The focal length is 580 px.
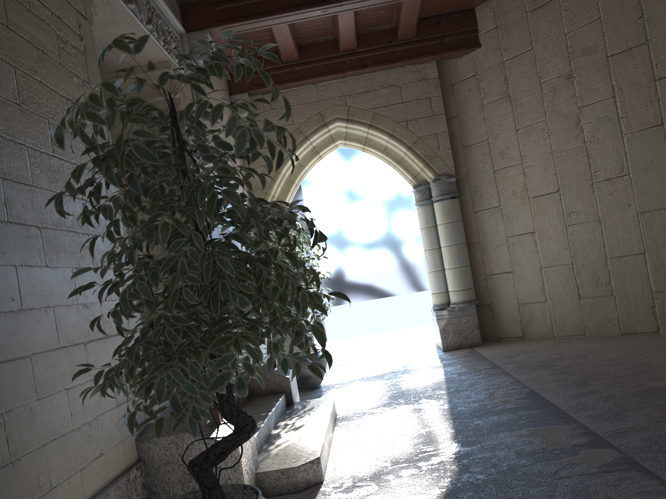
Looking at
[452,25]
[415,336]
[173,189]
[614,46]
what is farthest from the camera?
[415,336]

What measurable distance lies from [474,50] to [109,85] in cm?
510

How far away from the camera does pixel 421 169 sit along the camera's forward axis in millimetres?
5946

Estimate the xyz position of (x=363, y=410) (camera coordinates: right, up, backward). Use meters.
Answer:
(0.20, -0.90, -3.88)

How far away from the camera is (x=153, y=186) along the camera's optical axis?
1.68m

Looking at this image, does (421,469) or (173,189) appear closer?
(173,189)

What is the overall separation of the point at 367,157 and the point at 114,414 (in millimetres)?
6100

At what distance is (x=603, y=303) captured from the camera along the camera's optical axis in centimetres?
514

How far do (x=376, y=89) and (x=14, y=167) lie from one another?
4.61m

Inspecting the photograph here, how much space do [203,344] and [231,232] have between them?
17.5 inches

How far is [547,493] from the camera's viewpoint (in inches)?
81.8

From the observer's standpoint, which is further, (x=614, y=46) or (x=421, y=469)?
(x=614, y=46)

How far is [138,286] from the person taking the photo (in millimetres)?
1423

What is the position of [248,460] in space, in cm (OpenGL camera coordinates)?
(-36, -78, -244)

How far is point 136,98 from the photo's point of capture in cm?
160

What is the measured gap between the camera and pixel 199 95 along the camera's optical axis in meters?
4.36

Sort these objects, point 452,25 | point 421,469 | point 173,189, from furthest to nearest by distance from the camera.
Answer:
point 452,25
point 421,469
point 173,189

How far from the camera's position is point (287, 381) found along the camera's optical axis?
390 centimetres

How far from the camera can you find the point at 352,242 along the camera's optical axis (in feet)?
25.5

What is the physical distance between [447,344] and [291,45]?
3.28 metres

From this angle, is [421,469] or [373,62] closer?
[421,469]

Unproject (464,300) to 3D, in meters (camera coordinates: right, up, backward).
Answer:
(1.33, -0.24, -5.82)

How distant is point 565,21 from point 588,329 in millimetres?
2764
